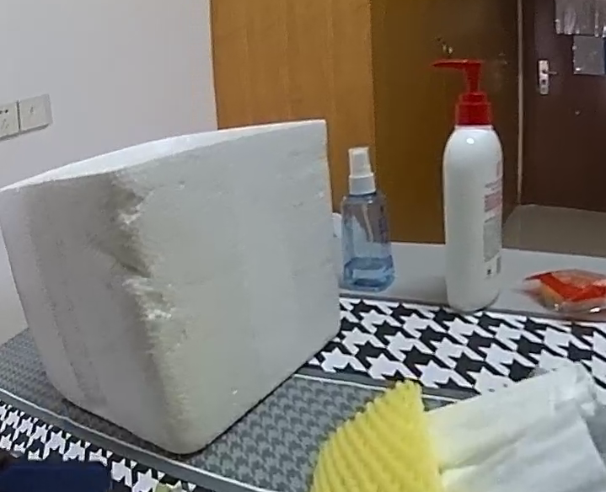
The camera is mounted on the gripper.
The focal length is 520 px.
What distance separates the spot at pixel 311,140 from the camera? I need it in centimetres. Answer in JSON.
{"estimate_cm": 33.9}
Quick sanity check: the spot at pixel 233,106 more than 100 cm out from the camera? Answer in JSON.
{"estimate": true}
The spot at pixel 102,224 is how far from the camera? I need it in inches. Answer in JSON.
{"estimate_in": 9.4}
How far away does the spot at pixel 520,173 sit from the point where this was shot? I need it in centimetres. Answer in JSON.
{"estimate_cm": 363.9}
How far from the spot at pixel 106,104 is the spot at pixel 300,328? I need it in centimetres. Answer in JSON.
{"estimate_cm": 126.3}
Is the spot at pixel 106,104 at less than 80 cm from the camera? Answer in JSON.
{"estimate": false}
